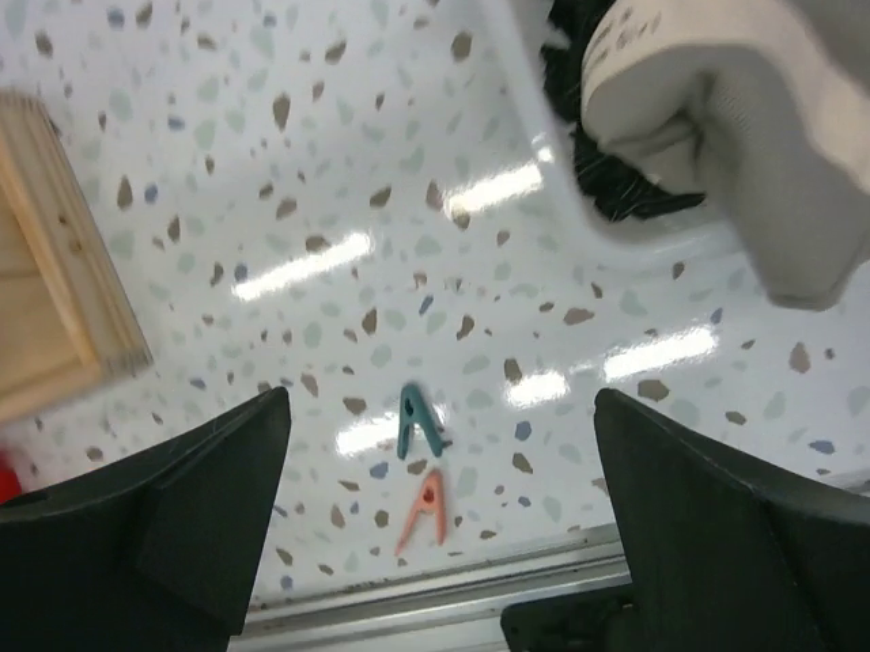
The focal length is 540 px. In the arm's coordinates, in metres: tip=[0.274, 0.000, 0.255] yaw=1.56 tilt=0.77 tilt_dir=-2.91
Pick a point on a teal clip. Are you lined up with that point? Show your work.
Teal clip: at (419, 419)
Going straight down, the gripper lands at: (519, 314)
Gap right in the image ~ -0.072 m
Gap up in the image ~ -0.079 m
Image right, in the arm's axes = (cos(yaw), sin(yaw)) = (cos(1.56), sin(1.56)) = (0.011, 1.000)
Image up, in the arm's axes = (-sin(yaw), cos(yaw)) = (-1.000, 0.011)
Move = gap right * image right + gap up * image up = -0.072 * (0.011, 1.000) + (-0.079) * (-1.000, 0.011) = (0.078, -0.073) m
Target = tip + move = (0.274, 0.000) + (0.078, -0.073) = (0.352, -0.073) m
Length of the move = sqrt(0.078**2 + (-0.073)**2) = 0.107 m
Lined up (within 0.02 m)? 0.107 >= 0.02, so no
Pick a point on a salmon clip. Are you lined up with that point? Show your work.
Salmon clip: at (424, 510)
Going straight down, the gripper lands at: (519, 314)
Gap right in the image ~ -0.072 m
Gap up in the image ~ -0.159 m
Image right, in the arm's axes = (cos(yaw), sin(yaw)) = (cos(1.56), sin(1.56)) = (0.011, 1.000)
Image up, in the arm's axes = (-sin(yaw), cos(yaw)) = (-1.000, 0.011)
Move = gap right * image right + gap up * image up = -0.072 * (0.011, 1.000) + (-0.159) * (-1.000, 0.011) = (0.158, -0.074) m
Target = tip + move = (0.274, 0.000) + (0.158, -0.074) = (0.432, -0.074) m
Length of the move = sqrt(0.158**2 + (-0.074)**2) = 0.174 m
Lined up (within 0.02 m)? 0.174 >= 0.02, so no
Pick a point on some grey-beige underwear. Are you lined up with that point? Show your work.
Grey-beige underwear: at (734, 136)
Going straight down, the gripper lands at: (519, 314)
Gap right in the image ~ 0.091 m
Gap up in the image ~ 0.084 m
Image right, in the arm's axes = (cos(yaw), sin(yaw)) = (cos(1.56), sin(1.56)) = (0.011, 1.000)
Image up, in the arm's axes = (-sin(yaw), cos(yaw)) = (-1.000, 0.011)
Move = gap right * image right + gap up * image up = 0.091 * (0.011, 1.000) + 0.084 * (-1.000, 0.011) = (-0.083, 0.092) m
Target = tip + move = (0.274, 0.000) + (-0.083, 0.092) = (0.191, 0.092) m
Length of the move = sqrt((-0.083)**2 + 0.092**2) = 0.124 m
Lined up (within 0.02 m)? 0.124 >= 0.02, so no
